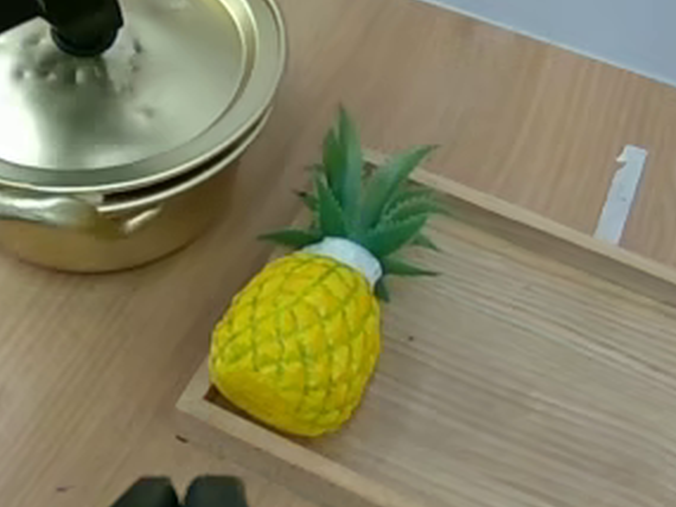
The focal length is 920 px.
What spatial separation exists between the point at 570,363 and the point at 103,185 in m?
0.21

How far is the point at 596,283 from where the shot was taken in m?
0.42

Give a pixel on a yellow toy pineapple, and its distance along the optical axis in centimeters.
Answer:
(297,342), 32.0 centimeters

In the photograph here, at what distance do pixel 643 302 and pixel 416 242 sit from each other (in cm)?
10.6

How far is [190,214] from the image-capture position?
0.39 m

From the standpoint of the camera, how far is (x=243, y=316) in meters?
0.33

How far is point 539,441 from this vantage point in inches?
14.53

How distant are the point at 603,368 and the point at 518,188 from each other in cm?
10.9

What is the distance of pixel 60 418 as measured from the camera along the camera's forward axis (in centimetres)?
36.4

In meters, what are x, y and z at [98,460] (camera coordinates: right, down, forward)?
(-0.094, 0.081, 0.355)

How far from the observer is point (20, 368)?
0.38 meters

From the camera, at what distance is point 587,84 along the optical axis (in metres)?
0.51

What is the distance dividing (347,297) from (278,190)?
123 millimetres

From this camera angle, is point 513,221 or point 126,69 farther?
point 513,221

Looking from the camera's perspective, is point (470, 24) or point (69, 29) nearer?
point (69, 29)

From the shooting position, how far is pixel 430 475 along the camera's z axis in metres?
0.36

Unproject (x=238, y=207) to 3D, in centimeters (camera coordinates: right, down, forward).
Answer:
(-4.8, -2.2, 43.8)

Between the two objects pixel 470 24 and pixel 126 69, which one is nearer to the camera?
pixel 126 69
